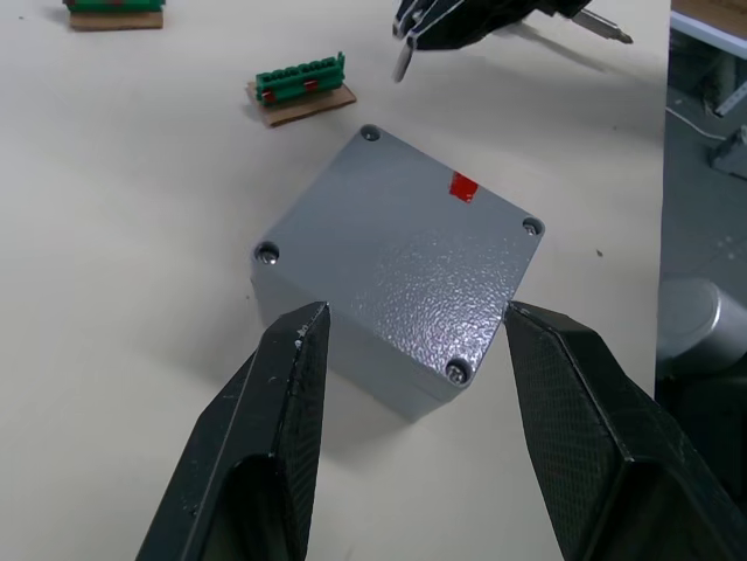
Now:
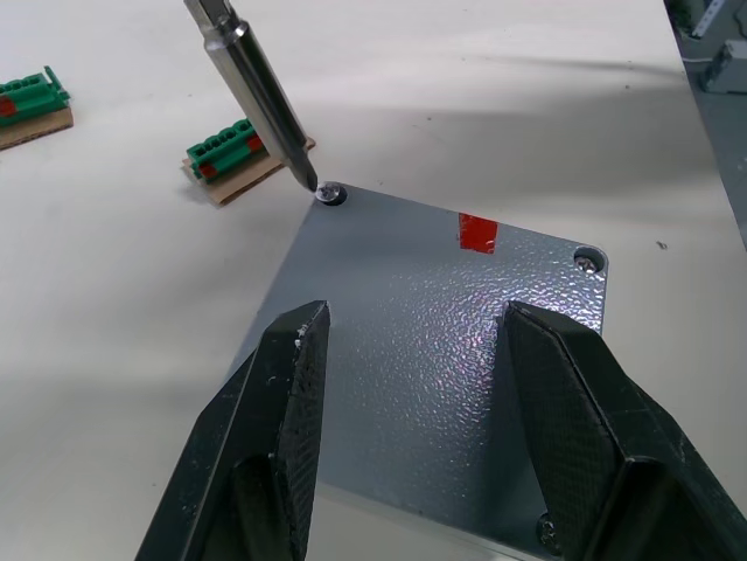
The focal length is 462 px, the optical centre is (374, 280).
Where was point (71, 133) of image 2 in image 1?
[159, 35]
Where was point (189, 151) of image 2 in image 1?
[258, 76]
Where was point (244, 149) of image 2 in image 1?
[301, 87]
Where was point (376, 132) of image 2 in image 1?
[408, 105]
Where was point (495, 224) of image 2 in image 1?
[476, 185]
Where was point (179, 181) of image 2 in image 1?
[241, 99]
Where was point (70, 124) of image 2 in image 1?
[160, 26]
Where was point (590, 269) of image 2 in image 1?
[531, 232]
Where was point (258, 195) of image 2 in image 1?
[302, 128]
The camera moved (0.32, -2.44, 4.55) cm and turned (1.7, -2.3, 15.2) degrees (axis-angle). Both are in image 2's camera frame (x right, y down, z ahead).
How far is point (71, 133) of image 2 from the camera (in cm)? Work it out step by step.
In image 1: (159, 35)
Lens distortion: small
Without the rotation = (159, 35) rotated by (-1.7, 2.3, -15.2) degrees = (131, 117)
Parallax in x = 131 - 71 = 60 px
Pixels from centre = 131 - 374 = -243 px
Depth = (focal length * move right - pixels from centre * move ahead) / parallax = (462 * 0.32 - (-243) * 4.55) / 60 = (147.84 - (-1105.65)) / 60 = 1253.49 / 60 = 20.9 cm
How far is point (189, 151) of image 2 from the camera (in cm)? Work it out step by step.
In image 1: (258, 76)
Lens distortion: small
Without the rotation = (258, 76) rotated by (-1.7, 2.3, -15.2) degrees = (232, 128)
Parallax in x = 232 - 189 = 43 px
Pixels from centre = 232 - 374 = -142 px
Depth = (focal length * move right - pixels from centre * move ahead) / parallax = (462 * 0.32 - (-142) * 4.55) / 43 = (147.84 - (-646.1)) / 43 = 793.94 / 43 = 18.5 cm
